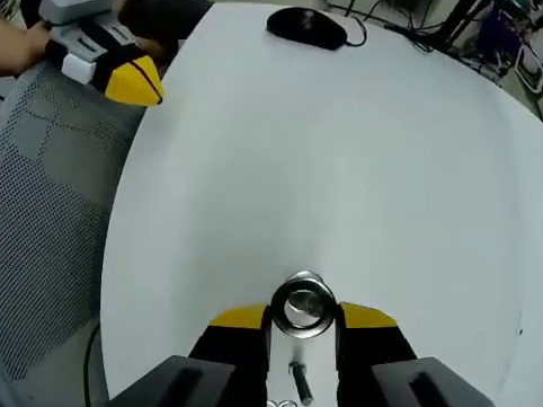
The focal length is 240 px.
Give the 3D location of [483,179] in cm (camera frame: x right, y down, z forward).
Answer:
(28.5, -3.2, 22.6)

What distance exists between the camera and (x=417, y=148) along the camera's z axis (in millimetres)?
231

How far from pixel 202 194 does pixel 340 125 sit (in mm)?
156

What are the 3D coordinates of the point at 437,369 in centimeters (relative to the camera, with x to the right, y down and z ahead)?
(4.3, 4.6, 4.1)

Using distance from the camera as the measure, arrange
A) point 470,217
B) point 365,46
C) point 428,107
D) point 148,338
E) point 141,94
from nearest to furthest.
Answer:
1. point 141,94
2. point 148,338
3. point 470,217
4. point 428,107
5. point 365,46

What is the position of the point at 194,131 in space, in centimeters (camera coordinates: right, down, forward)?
(-8.1, -7.4, 23.0)

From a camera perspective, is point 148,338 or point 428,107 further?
point 428,107

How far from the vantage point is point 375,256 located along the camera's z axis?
0.203 metres

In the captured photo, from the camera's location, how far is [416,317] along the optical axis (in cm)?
18.9

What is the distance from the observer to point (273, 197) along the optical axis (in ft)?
0.703

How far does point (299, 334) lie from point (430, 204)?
0.198 meters

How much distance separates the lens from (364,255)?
0.203 m

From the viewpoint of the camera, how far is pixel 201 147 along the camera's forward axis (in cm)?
22.5

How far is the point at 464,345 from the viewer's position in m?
0.177

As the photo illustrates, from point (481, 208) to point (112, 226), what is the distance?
0.432 metres

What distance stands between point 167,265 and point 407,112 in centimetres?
31.4

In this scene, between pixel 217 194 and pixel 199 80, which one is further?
pixel 199 80

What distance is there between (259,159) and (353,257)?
126 mm

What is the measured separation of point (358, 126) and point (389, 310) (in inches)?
7.56

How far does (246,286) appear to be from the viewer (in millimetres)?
196

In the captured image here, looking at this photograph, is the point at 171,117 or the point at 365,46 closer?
the point at 171,117

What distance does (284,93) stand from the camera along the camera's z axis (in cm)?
24.3

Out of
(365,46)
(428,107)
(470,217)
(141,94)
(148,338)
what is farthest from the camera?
(365,46)
